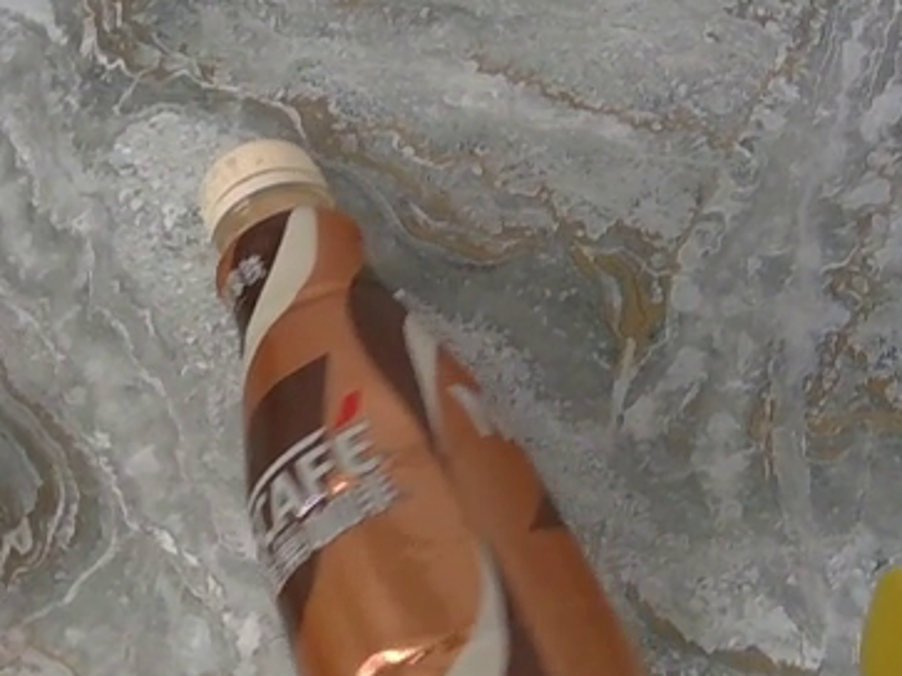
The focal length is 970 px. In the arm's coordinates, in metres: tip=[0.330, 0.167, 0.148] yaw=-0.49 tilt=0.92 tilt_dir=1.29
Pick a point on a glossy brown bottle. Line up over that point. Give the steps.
Glossy brown bottle: pixel (401, 582)
Going straight down, the gripper lands at: (502, 663)
Gap right in the image ≈ -0.016 m
Gap up in the image ≈ 0.013 m
Image right, in the arm's axes = (cos(yaw), sin(yaw)) = (cos(-0.49), sin(-0.49)) = (0.882, -0.471)
Image up, in the arm's axes = (-sin(yaw), cos(yaw)) = (0.471, 0.882)
Move = gap right * image right + gap up * image up = -0.016 * (0.882, -0.471) + 0.013 * (0.471, 0.882) = (-0.008, 0.019) m
Target = tip + move = (0.330, 0.167) + (-0.008, 0.019) = (0.322, 0.186) m
Length of the move = sqrt((-0.008)^2 + 0.019^2) = 0.021 m
Lined up before the move (within 0.02 m)? 0.021 >= 0.02, so no
